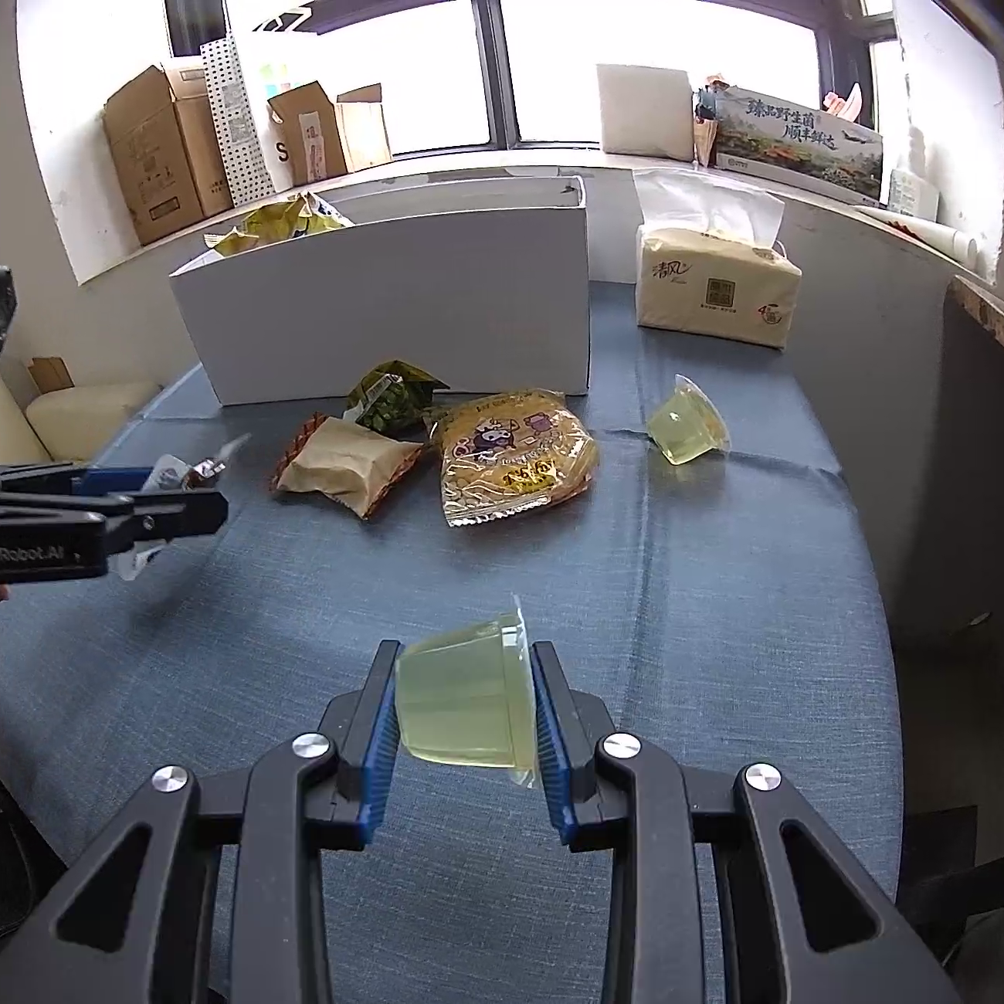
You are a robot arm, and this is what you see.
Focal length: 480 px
Relative to the pale green jelly cup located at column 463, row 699, does the green seaweed snack packet located at column 391, row 398 belong to the foreground or the background of the shot? Format: JSON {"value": "the background"}
Were the two exactly the same model, which would appear tinier in this gripper's view, the green seaweed snack packet located at column 391, row 398 or the pale green jelly cup? Format: JSON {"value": "the green seaweed snack packet"}
